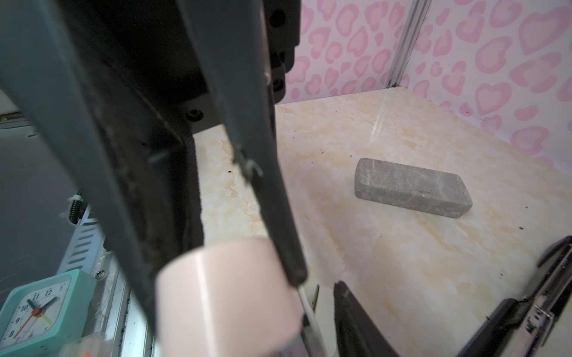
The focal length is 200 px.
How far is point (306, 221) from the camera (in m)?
0.305
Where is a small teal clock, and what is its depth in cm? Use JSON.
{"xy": [60, 294], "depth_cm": 20.1}
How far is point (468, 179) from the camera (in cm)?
37.1
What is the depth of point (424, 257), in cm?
26.7
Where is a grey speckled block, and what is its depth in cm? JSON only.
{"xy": [406, 186], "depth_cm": 30.8}
